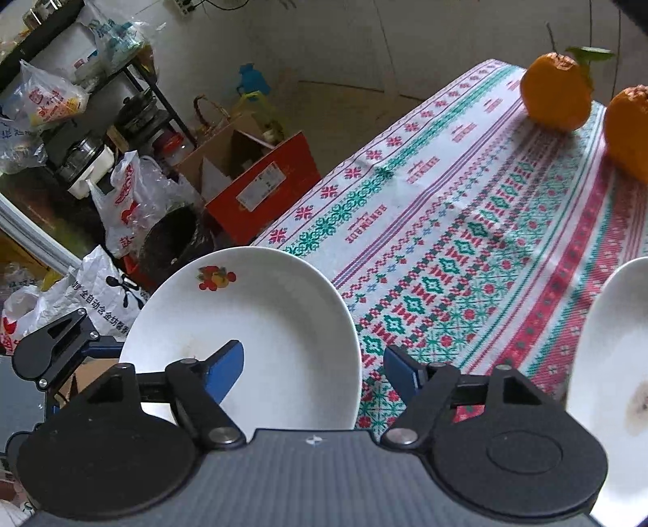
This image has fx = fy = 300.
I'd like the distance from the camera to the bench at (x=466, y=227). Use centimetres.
18.9cm
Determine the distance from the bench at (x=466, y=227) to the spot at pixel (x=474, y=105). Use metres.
0.169m
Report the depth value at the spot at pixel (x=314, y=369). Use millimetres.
159mm
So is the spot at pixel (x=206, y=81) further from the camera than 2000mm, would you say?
no
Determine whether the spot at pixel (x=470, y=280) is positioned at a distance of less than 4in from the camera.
no
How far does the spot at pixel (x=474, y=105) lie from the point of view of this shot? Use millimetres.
247mm
